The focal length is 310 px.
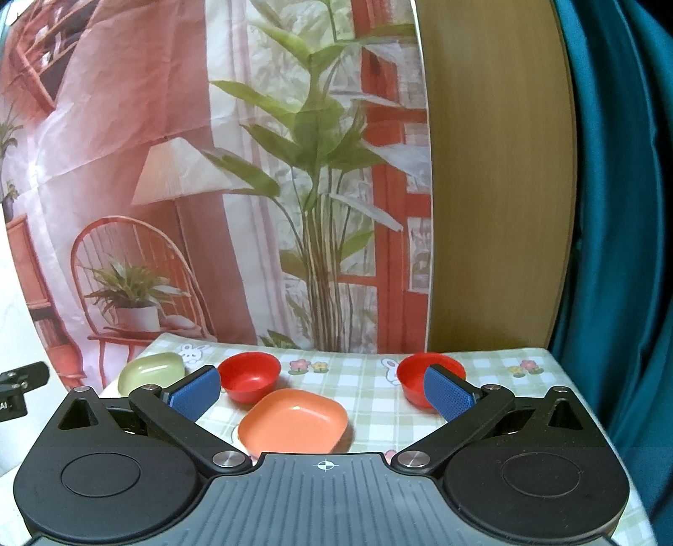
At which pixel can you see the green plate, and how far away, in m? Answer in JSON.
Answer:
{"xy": [152, 372], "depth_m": 0.600}

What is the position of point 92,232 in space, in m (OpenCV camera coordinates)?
(-0.573, -0.158, 0.633)

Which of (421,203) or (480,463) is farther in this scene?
(421,203)

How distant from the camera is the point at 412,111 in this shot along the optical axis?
1.508 ft

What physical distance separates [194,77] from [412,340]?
699 millimetres

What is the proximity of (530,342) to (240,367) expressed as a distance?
63.2 centimetres

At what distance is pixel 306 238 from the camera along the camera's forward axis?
1.958ft

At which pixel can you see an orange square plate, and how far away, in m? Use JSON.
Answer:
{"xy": [293, 422], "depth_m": 0.468}

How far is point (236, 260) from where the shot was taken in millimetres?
644

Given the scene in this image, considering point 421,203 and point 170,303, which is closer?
point 421,203

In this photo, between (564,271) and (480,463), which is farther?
(564,271)

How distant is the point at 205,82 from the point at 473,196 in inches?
21.52

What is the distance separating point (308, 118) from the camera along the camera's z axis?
19.33 inches

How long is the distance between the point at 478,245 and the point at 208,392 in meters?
0.58

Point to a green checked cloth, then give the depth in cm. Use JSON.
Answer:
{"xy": [362, 391], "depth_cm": 53.8}

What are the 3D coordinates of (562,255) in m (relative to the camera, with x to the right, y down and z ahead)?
(0.505, -0.085, 0.517)

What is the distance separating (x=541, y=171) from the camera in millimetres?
465

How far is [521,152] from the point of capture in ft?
1.52

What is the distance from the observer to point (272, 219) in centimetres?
58.9

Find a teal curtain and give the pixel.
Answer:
(618,252)

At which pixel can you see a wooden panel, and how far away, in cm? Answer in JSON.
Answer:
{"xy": [496, 189], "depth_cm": 50.4}

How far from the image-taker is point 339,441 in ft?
1.37
